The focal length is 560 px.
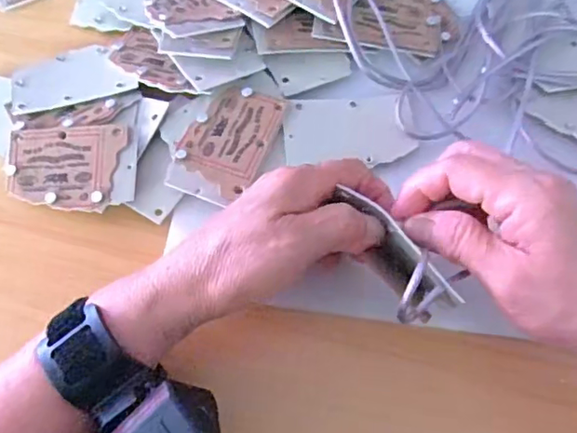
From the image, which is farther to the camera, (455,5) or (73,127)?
(455,5)

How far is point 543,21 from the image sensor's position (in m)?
0.402

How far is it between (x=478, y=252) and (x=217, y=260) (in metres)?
0.119

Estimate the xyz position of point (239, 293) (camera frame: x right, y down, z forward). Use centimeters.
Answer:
(-2.3, 3.6, 25.9)

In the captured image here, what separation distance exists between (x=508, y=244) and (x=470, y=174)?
35 millimetres

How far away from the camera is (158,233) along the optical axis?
342 millimetres

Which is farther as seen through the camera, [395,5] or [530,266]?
[395,5]

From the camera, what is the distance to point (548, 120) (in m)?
0.377

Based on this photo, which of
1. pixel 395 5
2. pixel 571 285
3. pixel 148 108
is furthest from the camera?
pixel 395 5

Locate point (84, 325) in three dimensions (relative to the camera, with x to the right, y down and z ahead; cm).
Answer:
(-9.6, 5.1, 25.3)

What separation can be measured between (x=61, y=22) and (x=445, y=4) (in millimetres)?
285

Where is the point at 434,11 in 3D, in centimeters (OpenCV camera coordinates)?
(10.2, -14.5, 41.2)

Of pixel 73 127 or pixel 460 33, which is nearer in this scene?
pixel 73 127

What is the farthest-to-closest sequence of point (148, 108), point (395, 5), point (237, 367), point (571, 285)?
point (395, 5) → point (148, 108) → point (237, 367) → point (571, 285)

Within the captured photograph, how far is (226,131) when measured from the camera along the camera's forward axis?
0.358 m

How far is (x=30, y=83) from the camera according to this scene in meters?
0.377

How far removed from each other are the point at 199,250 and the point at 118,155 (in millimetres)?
121

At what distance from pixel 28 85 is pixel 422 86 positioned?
0.878 feet

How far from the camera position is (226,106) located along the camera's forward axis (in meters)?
0.366

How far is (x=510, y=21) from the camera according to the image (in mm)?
406

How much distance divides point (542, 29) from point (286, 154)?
199 mm

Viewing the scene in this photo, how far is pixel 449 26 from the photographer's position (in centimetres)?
40.5

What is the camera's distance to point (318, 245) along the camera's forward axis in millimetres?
261
